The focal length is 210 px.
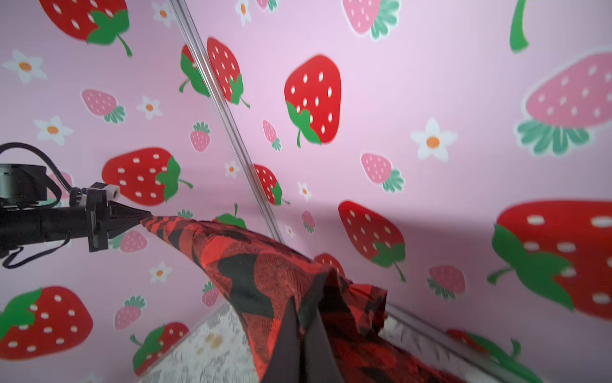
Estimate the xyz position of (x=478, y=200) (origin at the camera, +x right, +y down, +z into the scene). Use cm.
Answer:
(26.0, 2.0, 31.7)

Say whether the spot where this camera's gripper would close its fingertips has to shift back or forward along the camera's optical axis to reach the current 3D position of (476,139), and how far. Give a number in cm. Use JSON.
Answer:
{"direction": "forward", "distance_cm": 19.0}

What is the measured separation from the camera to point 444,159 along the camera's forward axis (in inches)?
12.86

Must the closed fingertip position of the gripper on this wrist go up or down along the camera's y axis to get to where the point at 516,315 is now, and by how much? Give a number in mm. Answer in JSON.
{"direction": "down", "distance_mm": 147}

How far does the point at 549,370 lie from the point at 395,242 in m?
0.29

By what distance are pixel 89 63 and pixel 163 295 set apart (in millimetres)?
656

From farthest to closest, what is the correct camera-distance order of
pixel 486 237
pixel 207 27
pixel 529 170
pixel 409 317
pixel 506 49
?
pixel 207 27, pixel 409 317, pixel 486 237, pixel 529 170, pixel 506 49

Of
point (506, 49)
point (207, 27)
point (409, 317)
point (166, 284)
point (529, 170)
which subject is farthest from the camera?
point (166, 284)

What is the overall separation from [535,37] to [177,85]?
801 millimetres

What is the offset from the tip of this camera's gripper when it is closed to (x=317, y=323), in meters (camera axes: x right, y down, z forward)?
(0.006, -0.006, -0.019)

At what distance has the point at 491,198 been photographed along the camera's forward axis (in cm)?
30.2

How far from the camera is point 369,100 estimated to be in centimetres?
37.1

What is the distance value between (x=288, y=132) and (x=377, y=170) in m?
0.27

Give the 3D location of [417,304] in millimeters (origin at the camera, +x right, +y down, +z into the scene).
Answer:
(274, 263, 512)

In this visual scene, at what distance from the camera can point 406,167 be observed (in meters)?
0.38

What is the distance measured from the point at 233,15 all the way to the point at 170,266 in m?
0.72

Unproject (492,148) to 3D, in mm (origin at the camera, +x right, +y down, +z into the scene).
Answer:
(245, -47, 276)

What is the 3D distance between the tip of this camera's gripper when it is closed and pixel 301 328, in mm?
21

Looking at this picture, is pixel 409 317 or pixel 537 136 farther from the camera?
pixel 409 317

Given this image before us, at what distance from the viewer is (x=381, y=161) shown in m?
0.41

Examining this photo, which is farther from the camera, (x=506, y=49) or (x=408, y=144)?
(x=408, y=144)

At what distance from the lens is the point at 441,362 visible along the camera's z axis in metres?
0.43

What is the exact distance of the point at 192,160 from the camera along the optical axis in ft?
2.37

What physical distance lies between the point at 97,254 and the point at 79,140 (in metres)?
0.29

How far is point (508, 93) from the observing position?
24.3 centimetres

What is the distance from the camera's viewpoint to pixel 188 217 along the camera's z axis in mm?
734

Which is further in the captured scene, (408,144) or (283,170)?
(283,170)
